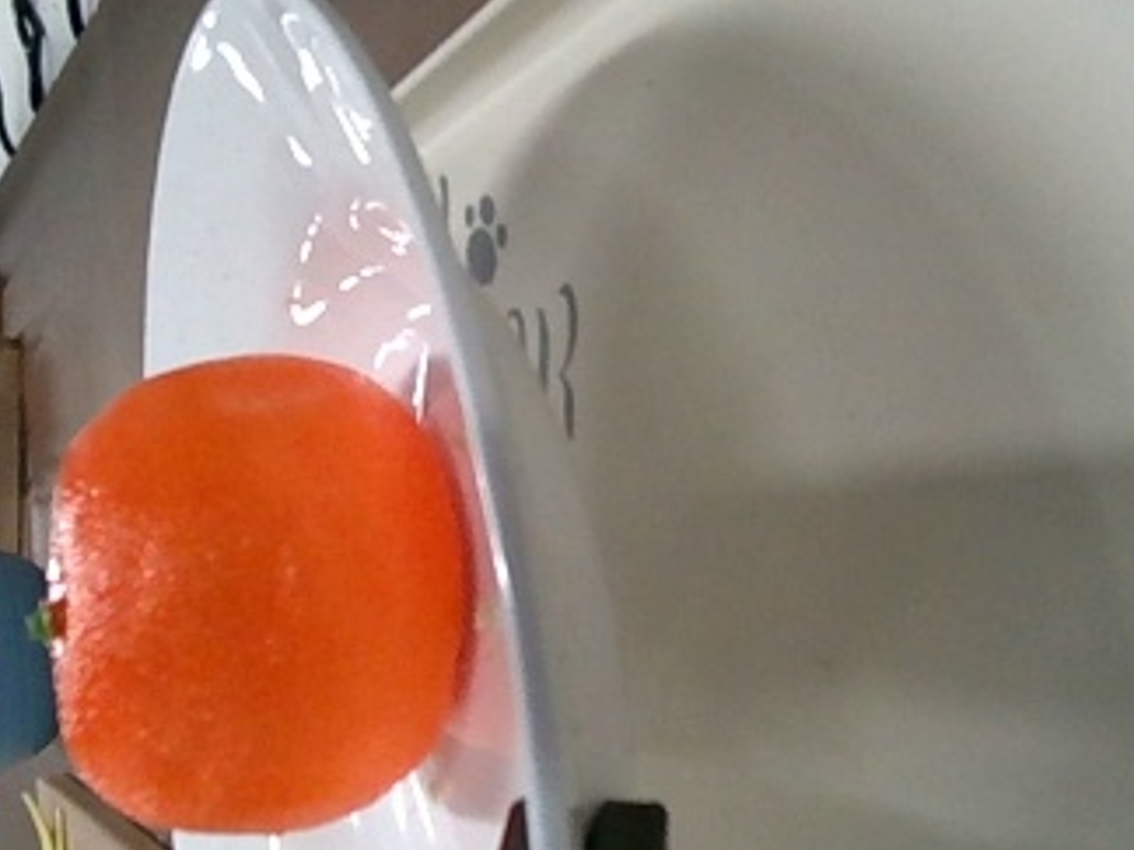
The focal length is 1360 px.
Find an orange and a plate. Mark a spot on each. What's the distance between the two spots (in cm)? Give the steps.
Orange: pixel (260, 606), depth ~ 19.3 cm
Plate: pixel (299, 239), depth ~ 24.3 cm
Offset across the image ~ 5.9 cm
Depth offset = 24.3 - 19.3 = 5.0 cm
Total distance = sqrt(offset across the image**2 + depth offset**2) = sqrt(5.9**2 + 5.0**2) = 7.7 cm
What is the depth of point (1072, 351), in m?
0.163
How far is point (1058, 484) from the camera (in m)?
0.165
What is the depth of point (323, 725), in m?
0.196
